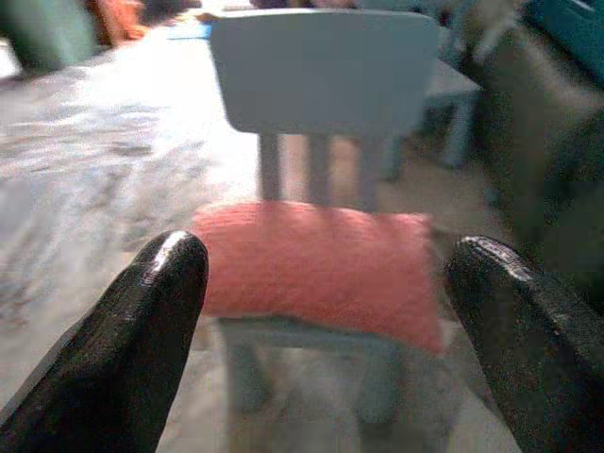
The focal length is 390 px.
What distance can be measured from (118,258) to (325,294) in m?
0.802

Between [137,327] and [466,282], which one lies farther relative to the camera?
[466,282]

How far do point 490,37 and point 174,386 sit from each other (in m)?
1.456

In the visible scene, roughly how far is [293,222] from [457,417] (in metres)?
0.545

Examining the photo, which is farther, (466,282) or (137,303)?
(466,282)

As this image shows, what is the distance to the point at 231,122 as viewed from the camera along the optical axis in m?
0.667

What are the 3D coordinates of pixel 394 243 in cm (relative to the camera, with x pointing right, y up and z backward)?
(13.9, -3.0, -59.8)

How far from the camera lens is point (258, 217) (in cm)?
65.1

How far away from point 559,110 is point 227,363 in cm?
86.4

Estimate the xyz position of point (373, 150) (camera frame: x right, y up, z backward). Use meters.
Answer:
(0.121, 0.130, -0.681)

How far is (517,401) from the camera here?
0.078 metres

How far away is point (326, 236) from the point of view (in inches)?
23.76

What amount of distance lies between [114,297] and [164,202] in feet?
4.234

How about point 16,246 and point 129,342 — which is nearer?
point 129,342

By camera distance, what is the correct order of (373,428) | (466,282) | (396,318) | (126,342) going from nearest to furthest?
(126,342)
(466,282)
(396,318)
(373,428)

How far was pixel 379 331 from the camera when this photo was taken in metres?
0.535

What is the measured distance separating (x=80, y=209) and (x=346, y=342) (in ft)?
3.570

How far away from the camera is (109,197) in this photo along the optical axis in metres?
1.304

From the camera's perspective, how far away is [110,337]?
6.0cm

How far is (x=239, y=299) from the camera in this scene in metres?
0.557

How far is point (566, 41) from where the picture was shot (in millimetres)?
899

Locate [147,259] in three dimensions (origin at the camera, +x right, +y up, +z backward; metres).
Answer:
(-0.036, -0.008, -0.086)

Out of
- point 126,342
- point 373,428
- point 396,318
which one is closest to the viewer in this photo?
point 126,342
